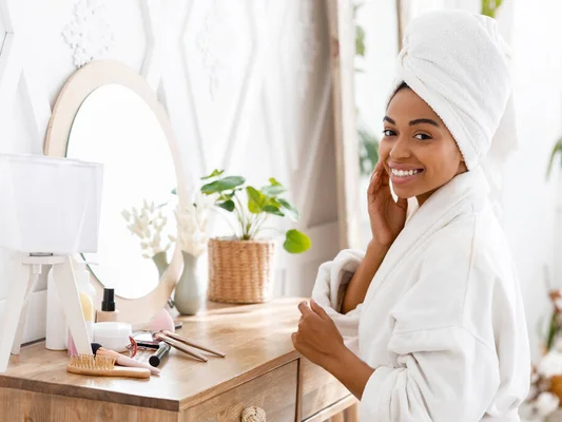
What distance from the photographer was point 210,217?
265 cm

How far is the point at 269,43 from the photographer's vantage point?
2963 millimetres

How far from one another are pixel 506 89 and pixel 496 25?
135mm

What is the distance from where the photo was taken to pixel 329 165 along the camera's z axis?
11.3 ft

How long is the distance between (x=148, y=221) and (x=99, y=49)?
454 mm

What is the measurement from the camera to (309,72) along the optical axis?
3255mm

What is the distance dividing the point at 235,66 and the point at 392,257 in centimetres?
124

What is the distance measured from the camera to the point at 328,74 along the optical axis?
3.39 metres

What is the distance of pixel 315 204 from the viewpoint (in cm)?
334

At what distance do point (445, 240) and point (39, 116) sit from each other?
95cm

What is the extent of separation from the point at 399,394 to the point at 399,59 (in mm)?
673

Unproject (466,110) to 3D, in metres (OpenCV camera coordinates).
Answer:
(0.35, -0.19, 1.58)

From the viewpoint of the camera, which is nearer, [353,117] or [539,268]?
[353,117]

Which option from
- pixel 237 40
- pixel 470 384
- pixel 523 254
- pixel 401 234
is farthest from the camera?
pixel 523 254

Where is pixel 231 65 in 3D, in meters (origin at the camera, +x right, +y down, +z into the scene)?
(-0.16, -0.48, 2.73)

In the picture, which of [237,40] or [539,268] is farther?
[539,268]

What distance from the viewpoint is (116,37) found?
7.00ft

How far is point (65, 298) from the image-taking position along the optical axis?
1.70 m

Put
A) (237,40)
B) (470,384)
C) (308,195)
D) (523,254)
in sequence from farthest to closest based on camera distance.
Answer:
(523,254), (308,195), (237,40), (470,384)

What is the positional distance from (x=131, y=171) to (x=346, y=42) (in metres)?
1.38

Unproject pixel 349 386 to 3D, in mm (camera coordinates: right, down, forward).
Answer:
(140, 359, 1692)

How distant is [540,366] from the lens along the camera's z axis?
3932mm

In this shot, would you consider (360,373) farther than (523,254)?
No
